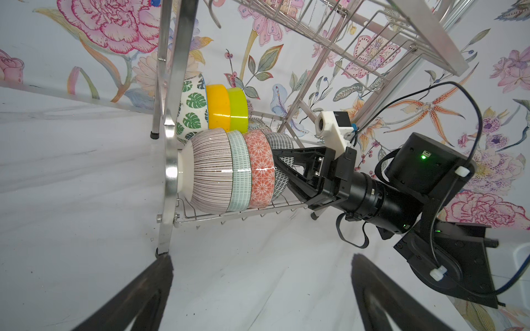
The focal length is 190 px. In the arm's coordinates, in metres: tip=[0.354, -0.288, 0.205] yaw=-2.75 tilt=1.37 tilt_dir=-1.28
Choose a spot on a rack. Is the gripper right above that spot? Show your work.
Rack: pixel (403, 16)
Going straight down, the gripper lands: below the image
Gap right in the image ≈ 0.060 m
Gap up in the image ≈ 0.127 m
Image right, in the arm's axes = (cos(yaw), sin(yaw)) = (cos(-2.75), sin(-2.75)) = (-0.924, -0.382)
Image up, in the arm's axes = (-sin(yaw), cos(yaw)) = (0.382, -0.924)
Move = gap right × image right + gap up × image up = 0.060 × (-0.924, -0.382) + 0.127 × (0.382, -0.924) = (-0.007, -0.140) m
Target = tip + move = (0.354, -0.288) + (-0.007, -0.140) = (0.347, -0.428) m
Distance to move = √((-0.007)² + (-0.140)²) = 0.140 m
Lined up (within 0.02 m)? 0.140 ≥ 0.02, so no
